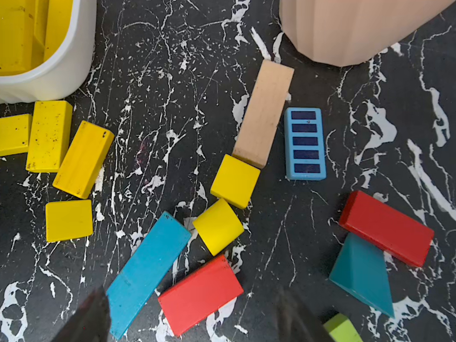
(1) If the short yellow block near (93,140) stays put and the small rounded yellow wooden block near (218,225) is nudged sideways toward it, is the small rounded yellow wooden block near (218,225) nudged right or left?
1. left
2. right
Solution: 1
(2) Which of the small rounded yellow wooden block near (218,225) or the short yellow block near (93,140) has the larger y coordinate if y increases upward in the image?
1. the small rounded yellow wooden block
2. the short yellow block
Solution: 2
(3) To get the short yellow block near (93,140) out of the picture by the shortest sideways route, do I slide it right or left?
1. right
2. left
Solution: 2
